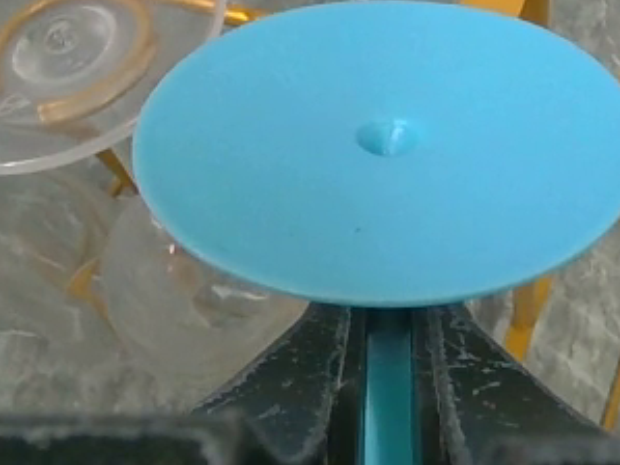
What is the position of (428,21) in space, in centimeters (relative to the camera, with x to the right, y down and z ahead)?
(2.1, -3.7, 13.9)

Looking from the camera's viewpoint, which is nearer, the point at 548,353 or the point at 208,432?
the point at 208,432

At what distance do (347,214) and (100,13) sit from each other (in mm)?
82

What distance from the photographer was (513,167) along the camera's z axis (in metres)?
0.113

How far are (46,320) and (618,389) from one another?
1.109 feet

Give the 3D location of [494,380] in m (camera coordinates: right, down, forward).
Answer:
(0.020, 0.016, 0.086)

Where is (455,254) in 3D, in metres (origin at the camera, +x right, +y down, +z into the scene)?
(0.018, 0.003, 0.099)

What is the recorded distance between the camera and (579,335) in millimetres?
444

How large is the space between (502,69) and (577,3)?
0.461 meters

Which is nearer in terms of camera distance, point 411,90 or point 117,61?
point 411,90

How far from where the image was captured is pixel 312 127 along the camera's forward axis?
0.403 feet

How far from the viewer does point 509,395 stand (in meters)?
0.082

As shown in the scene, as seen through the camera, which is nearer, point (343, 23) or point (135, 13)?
point (343, 23)

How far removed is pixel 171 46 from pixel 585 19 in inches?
17.79

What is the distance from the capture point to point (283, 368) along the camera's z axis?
0.308ft

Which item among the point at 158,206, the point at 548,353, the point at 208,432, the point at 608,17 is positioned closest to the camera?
the point at 208,432

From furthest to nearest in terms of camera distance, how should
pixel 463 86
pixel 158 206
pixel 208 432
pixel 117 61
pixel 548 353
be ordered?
pixel 548 353 > pixel 117 61 > pixel 463 86 > pixel 158 206 > pixel 208 432

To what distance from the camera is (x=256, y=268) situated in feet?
0.326

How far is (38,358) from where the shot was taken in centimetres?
50.8

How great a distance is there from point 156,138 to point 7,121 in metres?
0.047

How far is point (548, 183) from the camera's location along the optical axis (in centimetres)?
10.8

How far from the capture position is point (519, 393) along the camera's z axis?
3.26 inches

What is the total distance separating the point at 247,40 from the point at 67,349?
406mm
